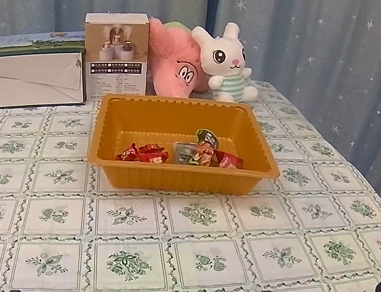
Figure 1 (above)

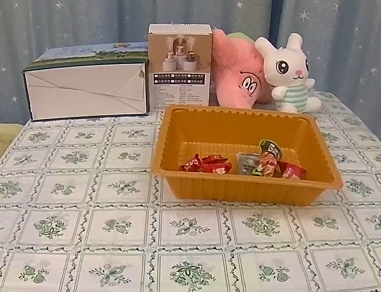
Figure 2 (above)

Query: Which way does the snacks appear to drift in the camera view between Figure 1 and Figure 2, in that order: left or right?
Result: right
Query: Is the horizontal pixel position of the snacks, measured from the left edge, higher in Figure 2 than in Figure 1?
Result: yes
